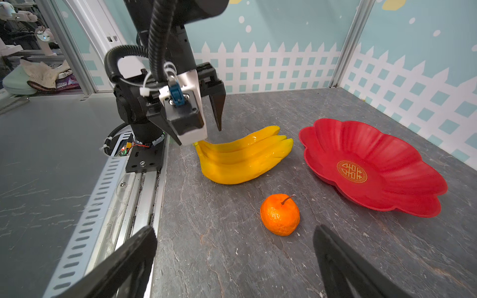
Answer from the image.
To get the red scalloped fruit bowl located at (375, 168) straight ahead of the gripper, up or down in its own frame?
down
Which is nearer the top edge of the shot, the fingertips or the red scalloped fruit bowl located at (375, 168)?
the red scalloped fruit bowl located at (375, 168)
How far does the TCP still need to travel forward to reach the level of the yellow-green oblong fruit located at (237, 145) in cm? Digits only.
26.1
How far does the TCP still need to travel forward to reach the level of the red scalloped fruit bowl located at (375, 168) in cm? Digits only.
24.9
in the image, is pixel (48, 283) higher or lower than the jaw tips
lower
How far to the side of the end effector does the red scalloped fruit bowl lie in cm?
32.3 right
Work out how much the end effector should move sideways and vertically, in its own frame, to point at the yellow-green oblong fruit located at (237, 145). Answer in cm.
1.0 right, then 8.1 down
